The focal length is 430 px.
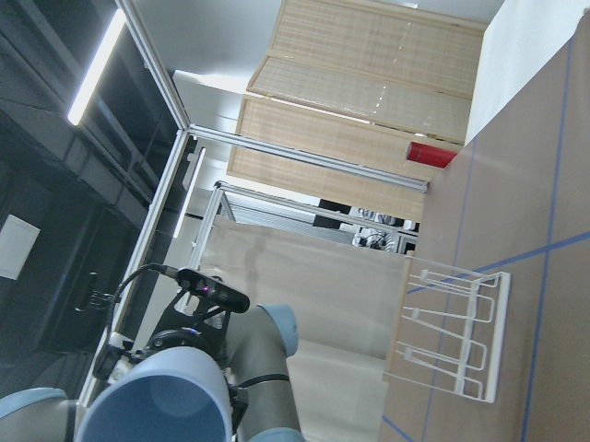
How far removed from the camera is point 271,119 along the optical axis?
6.514 ft

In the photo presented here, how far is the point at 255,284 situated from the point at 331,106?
91.8 centimetres

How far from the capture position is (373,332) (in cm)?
198.8

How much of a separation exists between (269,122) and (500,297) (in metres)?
1.440

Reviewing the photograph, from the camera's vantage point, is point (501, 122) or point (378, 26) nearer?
point (501, 122)

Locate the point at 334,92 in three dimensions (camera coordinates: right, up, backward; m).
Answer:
(0.191, 0.625, -2.090)

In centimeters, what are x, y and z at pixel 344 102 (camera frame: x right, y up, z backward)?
(23.6, 56.3, -204.5)

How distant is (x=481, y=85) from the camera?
5.091ft

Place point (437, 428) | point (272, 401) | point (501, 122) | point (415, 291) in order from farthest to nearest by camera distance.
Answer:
point (415, 291), point (501, 122), point (437, 428), point (272, 401)

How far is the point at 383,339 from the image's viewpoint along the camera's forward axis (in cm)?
198.3

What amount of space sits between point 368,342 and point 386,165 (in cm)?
83.0

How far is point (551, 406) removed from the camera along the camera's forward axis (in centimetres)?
57.1

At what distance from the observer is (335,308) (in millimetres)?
2002

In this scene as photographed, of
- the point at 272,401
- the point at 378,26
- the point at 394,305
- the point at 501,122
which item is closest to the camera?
the point at 272,401

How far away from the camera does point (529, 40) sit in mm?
1216

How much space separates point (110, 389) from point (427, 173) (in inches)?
74.07

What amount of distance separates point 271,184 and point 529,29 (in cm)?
120.2

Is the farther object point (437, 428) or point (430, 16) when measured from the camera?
point (430, 16)

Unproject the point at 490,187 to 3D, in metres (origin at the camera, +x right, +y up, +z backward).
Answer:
(0.446, 0.073, -0.968)

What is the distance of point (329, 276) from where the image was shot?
203.2 cm

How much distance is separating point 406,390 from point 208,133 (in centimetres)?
107.3

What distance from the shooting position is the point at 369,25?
91.29 inches

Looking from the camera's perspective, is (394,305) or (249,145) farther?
(394,305)
